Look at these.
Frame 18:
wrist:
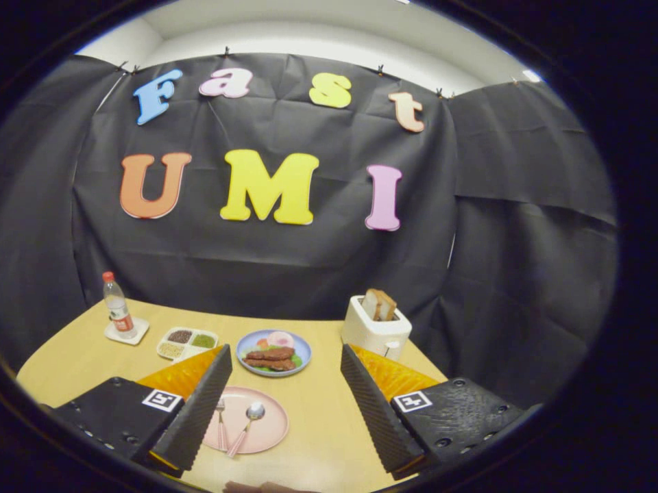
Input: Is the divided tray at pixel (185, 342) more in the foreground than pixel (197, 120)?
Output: yes
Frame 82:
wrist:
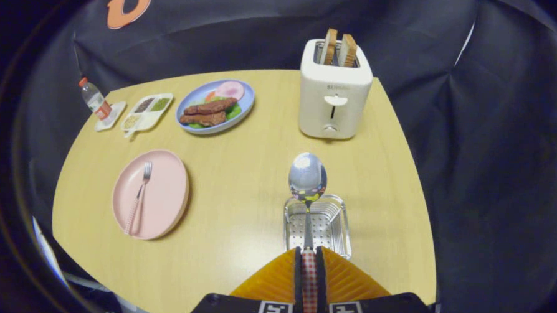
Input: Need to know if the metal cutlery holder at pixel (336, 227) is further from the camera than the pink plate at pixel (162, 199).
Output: no
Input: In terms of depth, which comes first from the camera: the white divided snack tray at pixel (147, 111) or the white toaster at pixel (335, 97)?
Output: white toaster
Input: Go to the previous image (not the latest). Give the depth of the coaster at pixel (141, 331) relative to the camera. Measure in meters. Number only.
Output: 0.416
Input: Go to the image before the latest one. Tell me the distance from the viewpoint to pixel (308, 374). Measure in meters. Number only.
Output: 0.473
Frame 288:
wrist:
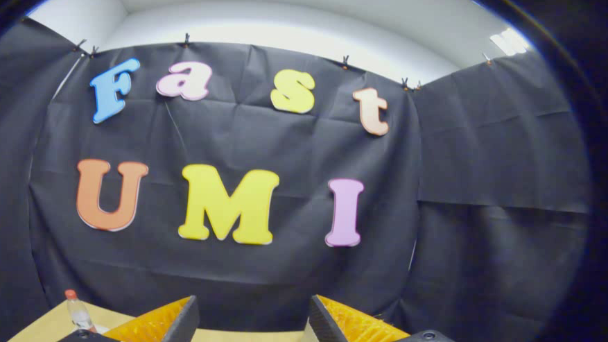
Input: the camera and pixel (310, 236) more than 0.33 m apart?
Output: yes
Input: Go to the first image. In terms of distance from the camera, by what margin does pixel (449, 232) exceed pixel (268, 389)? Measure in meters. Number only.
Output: 0.564
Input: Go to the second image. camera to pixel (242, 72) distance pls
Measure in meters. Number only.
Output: 0.617
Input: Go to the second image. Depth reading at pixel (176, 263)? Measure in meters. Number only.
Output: 0.268
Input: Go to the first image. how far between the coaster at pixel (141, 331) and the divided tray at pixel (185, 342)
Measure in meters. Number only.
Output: 0.158
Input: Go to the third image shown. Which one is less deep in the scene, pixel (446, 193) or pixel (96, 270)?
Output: pixel (96, 270)
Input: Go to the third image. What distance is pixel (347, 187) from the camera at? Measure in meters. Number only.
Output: 0.914
